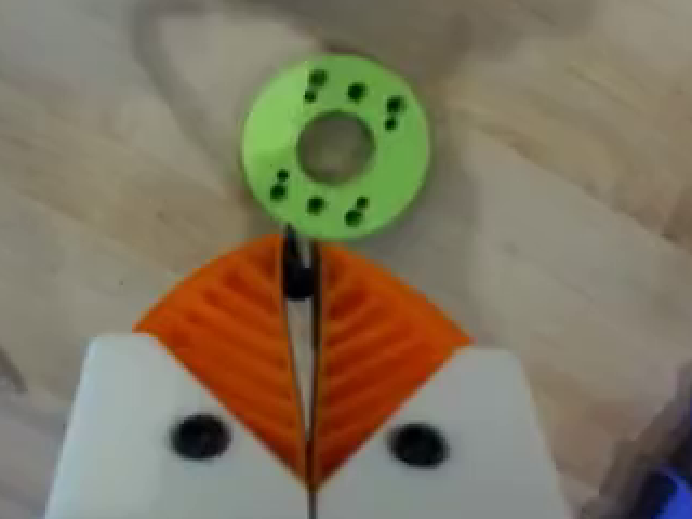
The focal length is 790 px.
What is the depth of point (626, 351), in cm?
42.2
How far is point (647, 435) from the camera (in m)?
0.43
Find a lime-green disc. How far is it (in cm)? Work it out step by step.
Position in the image: (334, 87)
Opposite edges: (243, 147), (429, 147)
Apparent size = 429 − 243 = 186 px
Real size ≈ 8.7 cm
Distance = focal length × real size / apparent size = 790 × 8.7 / 186 = 37.0 cm
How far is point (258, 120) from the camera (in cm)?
36.7
